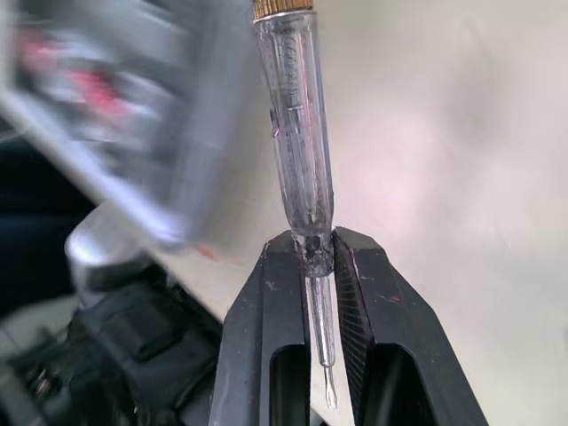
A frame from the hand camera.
In this image, the depth of the spot at pixel (494, 139) is roughly 11.2 cm.
Relative to the camera, the spot at pixel (419, 245) sits at a depth of 13.2 cm.
As the crow flies, the spot at pixel (274, 336) to the spot at pixel (419, 245) is 9.1 cm.
Between the spot at pixel (456, 266) and the spot at pixel (274, 336), the lens is nearest to the spot at pixel (274, 336).
The distance from the camera to the spot at pixel (420, 139) exceeds that to the spot at pixel (237, 358) by 6.8 cm.
A string stretched from the spot at pixel (456, 266) to the spot at pixel (237, 358) would measure 9.8 cm.
